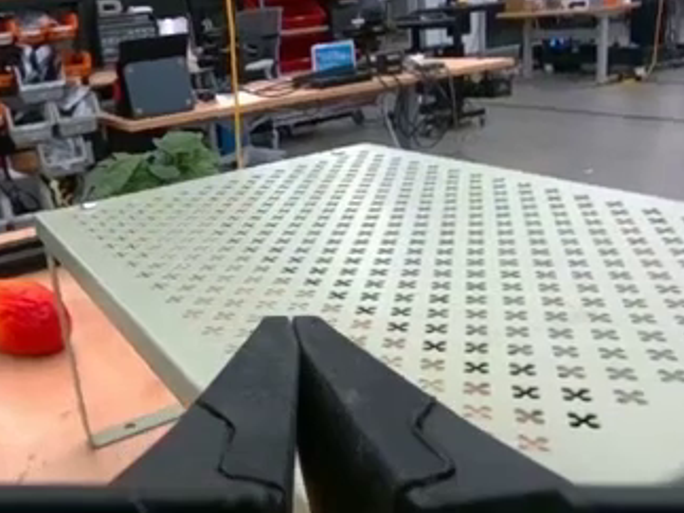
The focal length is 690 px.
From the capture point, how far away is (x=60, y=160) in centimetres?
235.0

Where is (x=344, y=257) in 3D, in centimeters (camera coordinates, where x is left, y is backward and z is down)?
(0.0, -27.4, 0.0)

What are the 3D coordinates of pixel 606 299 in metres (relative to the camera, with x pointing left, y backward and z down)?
(-0.080, -0.229, 0.013)

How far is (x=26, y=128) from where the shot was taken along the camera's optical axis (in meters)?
2.260

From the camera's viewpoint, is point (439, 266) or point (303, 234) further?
point (303, 234)

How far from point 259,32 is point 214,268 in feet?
14.760

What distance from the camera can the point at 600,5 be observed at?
5426 mm

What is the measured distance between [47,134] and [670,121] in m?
4.200

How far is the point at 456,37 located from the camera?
506.0 cm

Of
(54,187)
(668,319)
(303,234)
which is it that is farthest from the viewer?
(54,187)

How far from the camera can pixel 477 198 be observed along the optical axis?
338 millimetres

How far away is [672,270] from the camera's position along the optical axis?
24.8cm

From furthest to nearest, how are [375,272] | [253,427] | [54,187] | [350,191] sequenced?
[54,187] → [350,191] → [375,272] → [253,427]

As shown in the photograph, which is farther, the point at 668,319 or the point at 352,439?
the point at 668,319

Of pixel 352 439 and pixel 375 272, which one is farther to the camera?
pixel 375 272

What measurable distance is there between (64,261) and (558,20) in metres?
6.010

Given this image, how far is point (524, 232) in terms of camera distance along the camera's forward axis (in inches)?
11.45

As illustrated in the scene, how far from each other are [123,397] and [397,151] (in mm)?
249

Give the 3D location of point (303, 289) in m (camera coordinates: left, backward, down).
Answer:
(0.014, -0.247, 0.012)

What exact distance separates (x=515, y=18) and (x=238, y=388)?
5.991 metres

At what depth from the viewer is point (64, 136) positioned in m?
2.301

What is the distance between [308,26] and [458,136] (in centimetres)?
131.3

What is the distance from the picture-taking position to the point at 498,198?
336mm
